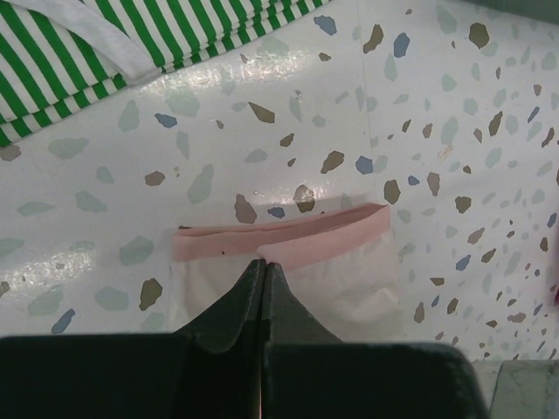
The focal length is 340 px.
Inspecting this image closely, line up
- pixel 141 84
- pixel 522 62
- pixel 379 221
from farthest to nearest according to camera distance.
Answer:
pixel 522 62 → pixel 379 221 → pixel 141 84

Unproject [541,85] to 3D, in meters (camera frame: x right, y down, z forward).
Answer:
(0.215, -0.106, 0.283)

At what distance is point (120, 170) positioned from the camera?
0.177 meters

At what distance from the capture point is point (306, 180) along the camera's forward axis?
22.0 cm

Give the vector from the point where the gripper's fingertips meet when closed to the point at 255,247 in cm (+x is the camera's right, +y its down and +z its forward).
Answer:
(-1.0, -0.2, 6.5)

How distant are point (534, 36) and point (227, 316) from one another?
12.76 inches

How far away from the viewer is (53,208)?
0.169 m

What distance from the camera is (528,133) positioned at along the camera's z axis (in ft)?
0.959

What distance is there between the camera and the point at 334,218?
0.227m

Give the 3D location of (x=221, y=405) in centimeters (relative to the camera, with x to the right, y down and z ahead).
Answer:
(-1.0, 3.1, 5.5)

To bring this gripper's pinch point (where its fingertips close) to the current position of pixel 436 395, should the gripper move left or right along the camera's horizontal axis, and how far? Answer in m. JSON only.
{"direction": "right", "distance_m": 0.022}

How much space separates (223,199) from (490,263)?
0.262 meters

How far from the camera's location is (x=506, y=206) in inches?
12.01

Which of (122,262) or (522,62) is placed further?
(522,62)

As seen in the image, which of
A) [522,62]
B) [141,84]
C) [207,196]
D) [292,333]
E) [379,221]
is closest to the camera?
[292,333]

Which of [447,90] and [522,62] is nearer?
[447,90]

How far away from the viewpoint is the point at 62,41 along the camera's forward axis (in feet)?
0.483

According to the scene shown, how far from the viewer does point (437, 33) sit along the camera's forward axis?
0.757 feet

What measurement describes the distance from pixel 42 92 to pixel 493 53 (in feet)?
0.964

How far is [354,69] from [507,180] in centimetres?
18.5

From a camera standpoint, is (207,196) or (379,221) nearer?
(207,196)

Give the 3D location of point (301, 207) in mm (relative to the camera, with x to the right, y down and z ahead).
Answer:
(11, -3, 224)

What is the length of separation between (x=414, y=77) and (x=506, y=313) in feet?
0.881

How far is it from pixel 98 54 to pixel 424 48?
0.654 ft

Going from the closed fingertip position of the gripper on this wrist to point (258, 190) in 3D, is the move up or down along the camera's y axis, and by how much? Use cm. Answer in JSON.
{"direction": "up", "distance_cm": 3.8}

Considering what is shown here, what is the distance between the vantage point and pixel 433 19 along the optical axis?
0.227m

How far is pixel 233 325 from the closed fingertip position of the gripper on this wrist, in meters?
0.068
